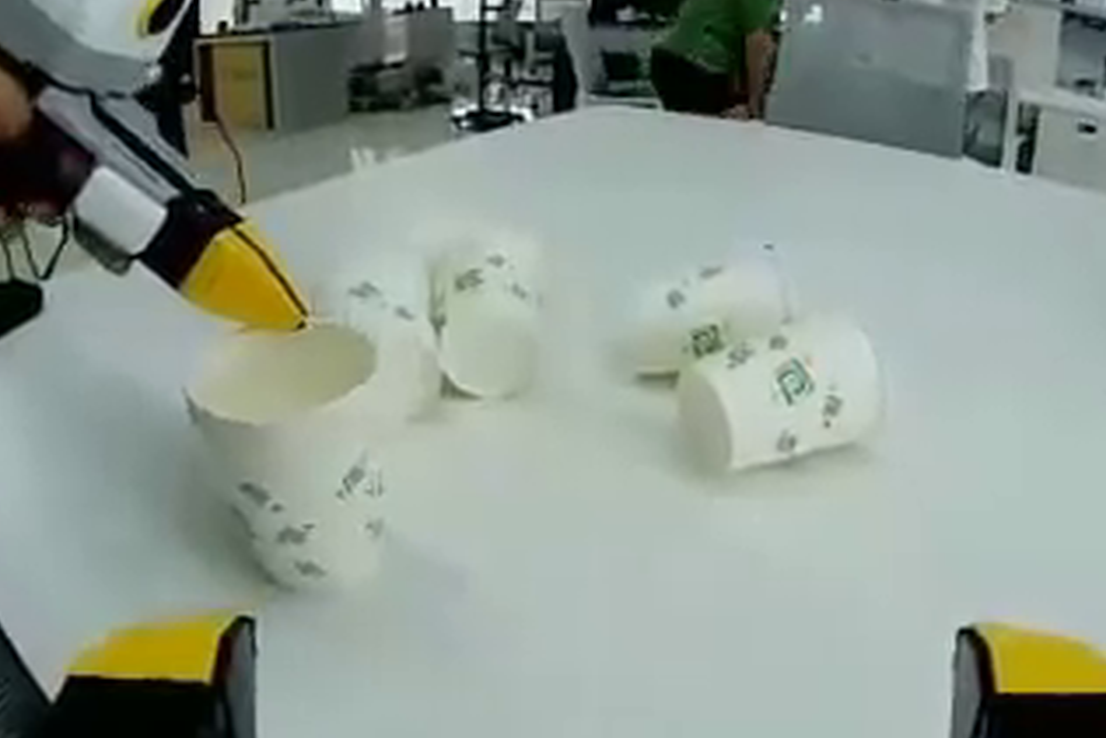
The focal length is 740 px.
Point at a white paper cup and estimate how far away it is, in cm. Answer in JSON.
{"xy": [379, 295], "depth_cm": 37.2}
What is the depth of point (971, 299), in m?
0.545
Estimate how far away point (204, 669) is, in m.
0.078
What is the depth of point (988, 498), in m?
0.313
